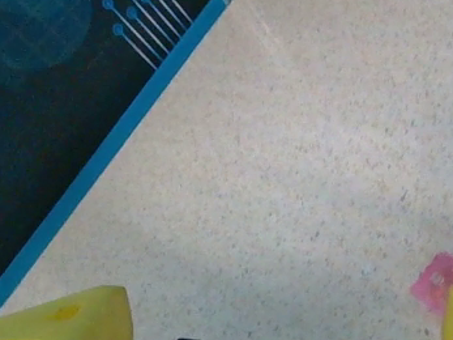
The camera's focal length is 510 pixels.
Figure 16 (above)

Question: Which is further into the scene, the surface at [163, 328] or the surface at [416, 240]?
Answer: surface at [163, 328]

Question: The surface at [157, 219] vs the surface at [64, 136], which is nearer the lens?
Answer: surface at [157, 219]

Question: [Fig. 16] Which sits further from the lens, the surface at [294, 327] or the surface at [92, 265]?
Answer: surface at [92, 265]

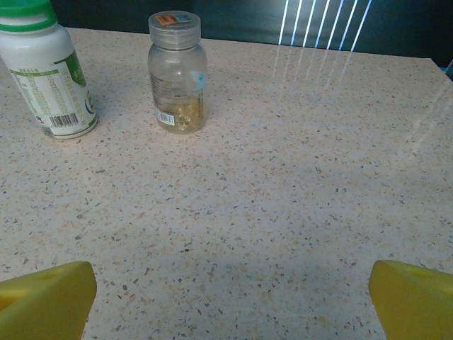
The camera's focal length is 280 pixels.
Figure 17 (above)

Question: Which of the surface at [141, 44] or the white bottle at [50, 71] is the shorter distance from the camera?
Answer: white bottle at [50, 71]

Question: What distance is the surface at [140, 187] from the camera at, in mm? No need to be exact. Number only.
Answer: 219

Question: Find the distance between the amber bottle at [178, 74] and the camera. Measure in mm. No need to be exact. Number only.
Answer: 224

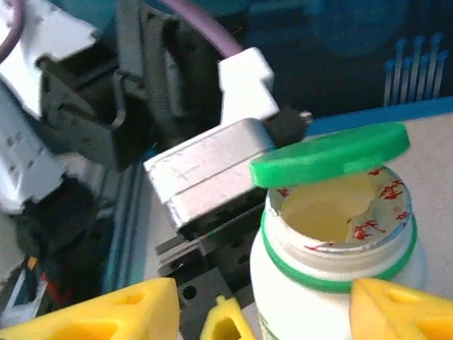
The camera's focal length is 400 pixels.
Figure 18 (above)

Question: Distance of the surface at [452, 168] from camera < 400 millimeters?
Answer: No

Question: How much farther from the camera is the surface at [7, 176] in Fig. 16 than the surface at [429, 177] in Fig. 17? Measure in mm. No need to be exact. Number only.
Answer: 510

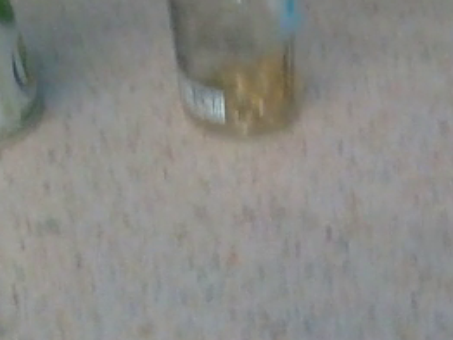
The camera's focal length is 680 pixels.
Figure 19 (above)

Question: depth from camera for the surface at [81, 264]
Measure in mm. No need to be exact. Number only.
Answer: 230

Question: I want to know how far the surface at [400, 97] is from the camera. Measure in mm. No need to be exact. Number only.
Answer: 291

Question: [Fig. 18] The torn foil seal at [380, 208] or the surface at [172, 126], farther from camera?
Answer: surface at [172, 126]

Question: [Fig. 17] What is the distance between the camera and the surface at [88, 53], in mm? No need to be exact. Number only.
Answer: 365

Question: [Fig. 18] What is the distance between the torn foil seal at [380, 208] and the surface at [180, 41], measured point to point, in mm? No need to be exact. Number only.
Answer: 136

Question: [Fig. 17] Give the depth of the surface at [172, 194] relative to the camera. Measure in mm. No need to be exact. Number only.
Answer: 216

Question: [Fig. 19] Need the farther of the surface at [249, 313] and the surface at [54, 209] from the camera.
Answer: surface at [54, 209]

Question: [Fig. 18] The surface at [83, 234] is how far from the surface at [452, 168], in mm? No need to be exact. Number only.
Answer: 550

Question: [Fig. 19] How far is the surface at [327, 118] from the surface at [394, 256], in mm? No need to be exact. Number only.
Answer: 80

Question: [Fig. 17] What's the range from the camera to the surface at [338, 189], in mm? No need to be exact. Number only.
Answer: 229

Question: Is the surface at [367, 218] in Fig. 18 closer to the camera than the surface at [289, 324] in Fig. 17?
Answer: Yes

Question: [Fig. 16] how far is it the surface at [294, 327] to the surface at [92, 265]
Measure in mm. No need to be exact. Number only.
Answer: 306

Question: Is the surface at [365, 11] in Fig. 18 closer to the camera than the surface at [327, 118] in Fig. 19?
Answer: No

